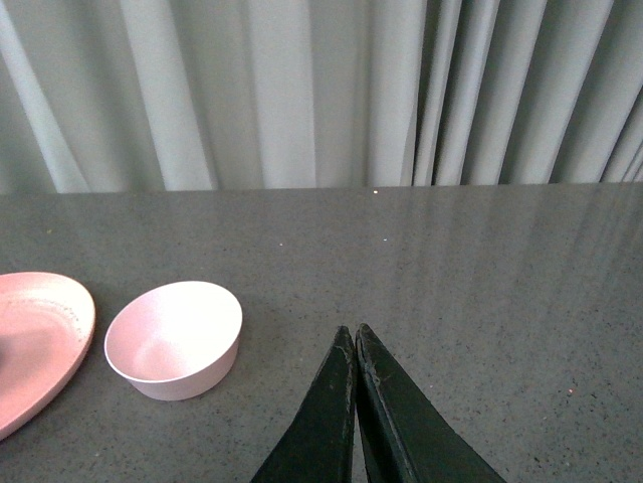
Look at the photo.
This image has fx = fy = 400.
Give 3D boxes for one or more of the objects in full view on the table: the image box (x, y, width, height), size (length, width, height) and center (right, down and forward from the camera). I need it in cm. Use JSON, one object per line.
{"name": "pink bowl", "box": [104, 281, 138, 119], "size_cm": [11.6, 11.1, 4.1], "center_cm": [-12.9, 9.2, 36.7]}

